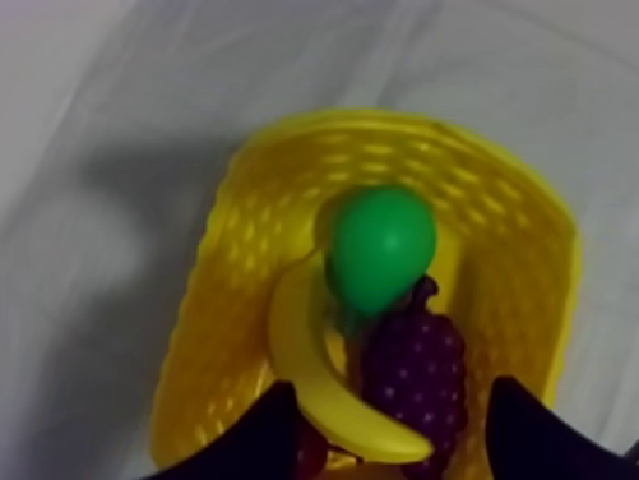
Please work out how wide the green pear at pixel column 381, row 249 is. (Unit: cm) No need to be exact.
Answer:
6
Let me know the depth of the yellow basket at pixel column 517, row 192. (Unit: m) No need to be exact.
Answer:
0.26
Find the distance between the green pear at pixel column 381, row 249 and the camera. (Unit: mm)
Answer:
273
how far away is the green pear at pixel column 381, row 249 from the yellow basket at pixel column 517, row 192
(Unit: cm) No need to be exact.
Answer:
8
